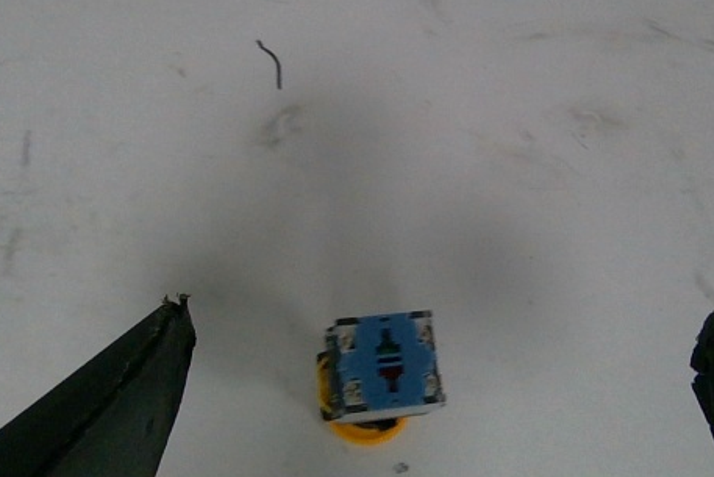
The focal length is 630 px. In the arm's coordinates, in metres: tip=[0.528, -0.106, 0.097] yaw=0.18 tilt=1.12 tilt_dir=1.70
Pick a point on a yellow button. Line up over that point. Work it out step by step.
Yellow button: pixel (385, 369)
Going straight down, the gripper lands at: (340, 474)
Offset right in the picture ≈ 0.007 m
Offset up in the picture ≈ 0.019 m
Picture right, in the arm's axes = (cos(yaw), sin(yaw)) = (cos(0.18), sin(0.18)) = (0.984, 0.179)
Picture up, in the arm's axes = (-sin(yaw), cos(yaw)) = (-0.179, 0.984)
Move = offset right · picture right + offset up · picture up = 0.007 · (0.984, 0.179) + 0.019 · (-0.179, 0.984) = (0.003, 0.020) m
Target = tip + move = (0.528, -0.106) + (0.003, 0.020) = (0.531, -0.086) m
Length of the move = √(0.003² + 0.020²) = 0.02022 m
Lined up already (within 0.02 m)? 0.02022 ≥ 0.02, so no
